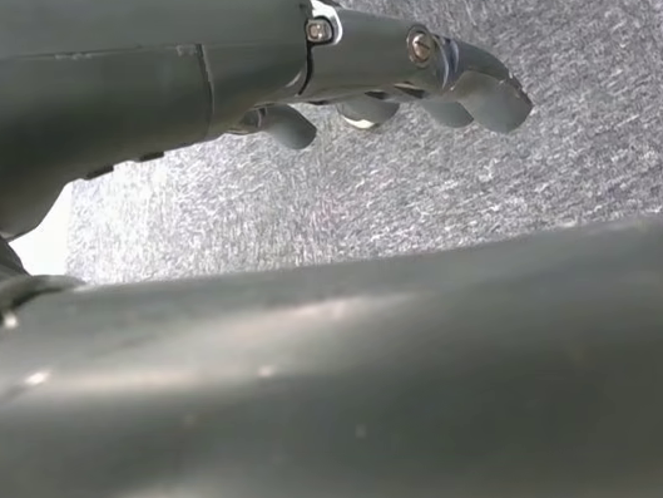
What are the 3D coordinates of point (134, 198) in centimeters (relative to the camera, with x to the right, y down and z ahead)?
(-31.4, -8.0, 87.9)

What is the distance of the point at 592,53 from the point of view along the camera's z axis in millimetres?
465

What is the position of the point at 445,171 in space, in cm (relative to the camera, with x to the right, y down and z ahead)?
(11.2, -7.6, 53.2)

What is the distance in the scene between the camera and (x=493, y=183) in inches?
19.57

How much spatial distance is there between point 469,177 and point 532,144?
63mm

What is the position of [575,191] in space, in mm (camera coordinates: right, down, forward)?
(204, -48, 448)

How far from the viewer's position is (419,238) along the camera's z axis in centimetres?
53.5

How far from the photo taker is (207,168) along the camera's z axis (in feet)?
2.54

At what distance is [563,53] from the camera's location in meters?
0.48

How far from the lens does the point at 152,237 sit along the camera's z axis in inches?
32.51

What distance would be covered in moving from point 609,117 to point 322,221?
0.31 meters

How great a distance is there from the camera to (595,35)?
1.529ft

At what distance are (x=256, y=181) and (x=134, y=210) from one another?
0.28 metres

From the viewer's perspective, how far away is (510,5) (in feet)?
1.72

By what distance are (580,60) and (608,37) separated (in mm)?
28

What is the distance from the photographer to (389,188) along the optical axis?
569 mm
